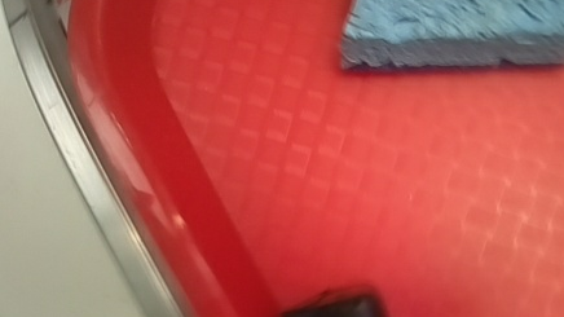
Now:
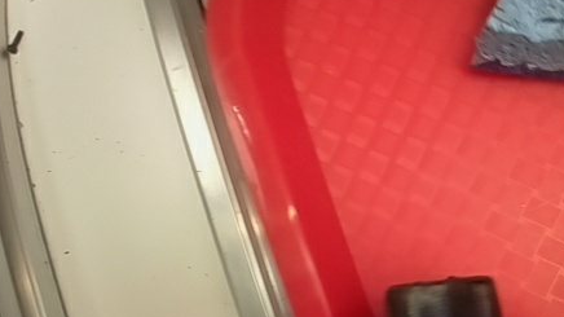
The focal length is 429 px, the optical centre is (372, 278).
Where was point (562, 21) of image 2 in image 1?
[416, 20]
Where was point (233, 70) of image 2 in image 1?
[104, 103]
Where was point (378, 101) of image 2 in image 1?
[257, 113]
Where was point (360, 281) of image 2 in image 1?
[268, 291]
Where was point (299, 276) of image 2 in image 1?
[204, 298]
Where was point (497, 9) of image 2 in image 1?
[352, 16]
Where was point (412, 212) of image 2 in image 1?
[306, 218]
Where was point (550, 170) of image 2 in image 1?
[430, 160]
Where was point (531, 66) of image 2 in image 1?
[398, 64]
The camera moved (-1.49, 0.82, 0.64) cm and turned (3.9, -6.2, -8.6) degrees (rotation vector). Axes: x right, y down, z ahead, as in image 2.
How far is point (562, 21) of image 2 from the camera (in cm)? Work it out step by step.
In image 1: (416, 20)
Lens distortion: too large to triangulate
Depth ≈ 10.1 cm
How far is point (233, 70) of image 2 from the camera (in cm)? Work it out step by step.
In image 1: (104, 103)
Lens distortion: too large to triangulate
Depth ≈ 11.6 cm
